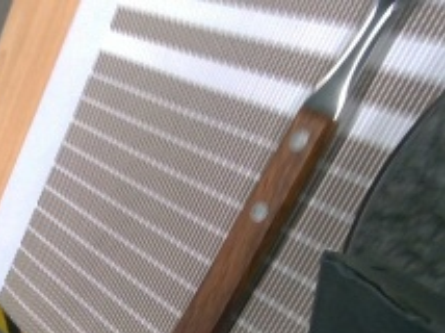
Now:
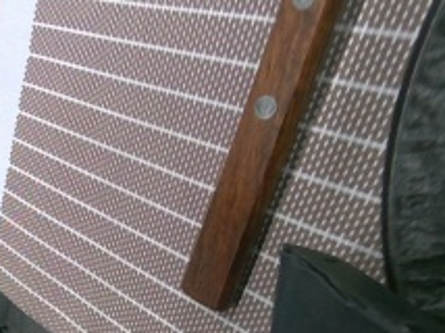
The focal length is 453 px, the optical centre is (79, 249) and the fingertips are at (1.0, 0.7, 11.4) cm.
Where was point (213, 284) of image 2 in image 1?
out of view
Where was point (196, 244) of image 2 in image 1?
[189, 304]
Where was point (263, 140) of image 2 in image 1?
[253, 236]
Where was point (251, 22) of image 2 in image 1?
[256, 146]
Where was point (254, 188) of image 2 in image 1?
[242, 269]
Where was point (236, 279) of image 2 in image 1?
out of view
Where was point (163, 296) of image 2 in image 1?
out of view
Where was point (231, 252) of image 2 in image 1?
[216, 315]
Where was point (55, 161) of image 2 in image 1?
[79, 212]
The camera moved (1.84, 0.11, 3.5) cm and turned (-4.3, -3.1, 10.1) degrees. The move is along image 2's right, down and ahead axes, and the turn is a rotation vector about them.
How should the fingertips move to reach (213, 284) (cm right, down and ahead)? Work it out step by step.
Same point in image 1: out of view, so can't triangulate
Estimated depth ≈ 14.0 cm
Right of the camera = (x − centre x) × depth ÷ focal length = (213 − 79) × 14.0 ÷ 453 = 4.1 cm
Down from the camera = (y − centre y) × depth ÷ focal length = (284 − 249) × 14.0 ÷ 453 = 1.1 cm
From the fingertips = (right, down, depth) − fingertips = (4.1, 1.1, 14.0) − (1.0, 0.7, 11.4) = (3.1, 0.4, 2.6) cm
Would the fingertips close on that exact spot? no
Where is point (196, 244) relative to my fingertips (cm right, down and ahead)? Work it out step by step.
Same point in image 1: (189, 304)
Lens distortion: small
Without the rotation = (189, 304) rotated by (4.3, 3.1, -10.1) degrees = (220, 248)
Disparity in x = 220 − 196 = 24 px
Pixels from centre = 220 − 79 = 141 px
Depth = (focal length × move right − pixels from centre × move ahead) ÷ disparity = (453 × 1.84 − 141 × 3.5) ÷ 24 = (833.52 − 493.5) ÷ 24 = 340.02 ÷ 24 = 14.2 cm
Right of the camera = (x − centre x) × depth ÷ focal length = (196 − 79) × 14.2 ÷ 453 = 3.7 cm
Down from the camera = (y − centre y) × depth ÷ focal length = (244 − 249) × 14.2 ÷ 453 = -0.2 cm
From the fingertips = (right, down, depth) − fingertips = (3.7, -0.2, 14.2) − (1.0, 0.7, 11.4) = (2.7, -0.9, 2.8) cm
Would the fingertips close on that exact spot? no
